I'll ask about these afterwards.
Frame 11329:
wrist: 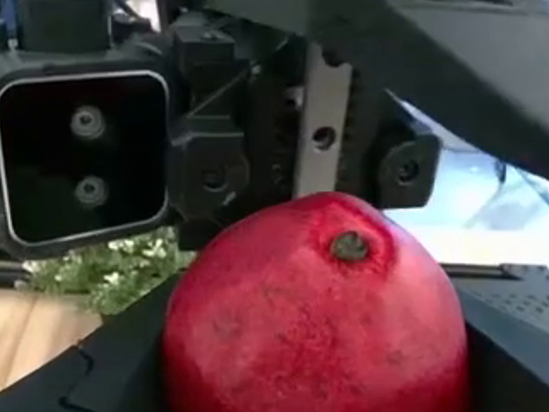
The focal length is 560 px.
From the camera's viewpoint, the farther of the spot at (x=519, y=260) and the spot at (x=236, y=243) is the spot at (x=519, y=260).
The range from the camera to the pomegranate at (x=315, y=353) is 6.6 centimeters.
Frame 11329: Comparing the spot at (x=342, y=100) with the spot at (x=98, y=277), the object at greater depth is the spot at (x=98, y=277).
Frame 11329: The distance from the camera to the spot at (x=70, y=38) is 13.0 centimeters.
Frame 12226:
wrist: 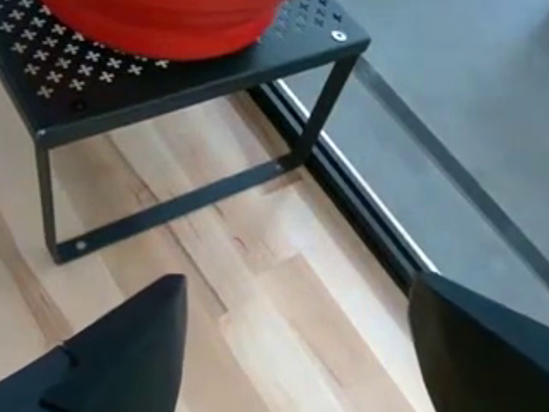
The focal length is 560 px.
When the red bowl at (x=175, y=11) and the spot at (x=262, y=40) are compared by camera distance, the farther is the spot at (x=262, y=40).
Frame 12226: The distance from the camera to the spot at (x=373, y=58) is 200.0 centimeters.
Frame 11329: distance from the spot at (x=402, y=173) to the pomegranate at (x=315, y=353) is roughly 9.3 centimeters
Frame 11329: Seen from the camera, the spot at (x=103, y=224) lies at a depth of 14.2 centimeters.
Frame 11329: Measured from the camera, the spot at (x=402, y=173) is 15.0 centimeters away.
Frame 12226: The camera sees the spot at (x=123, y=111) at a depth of 27.1 centimeters.
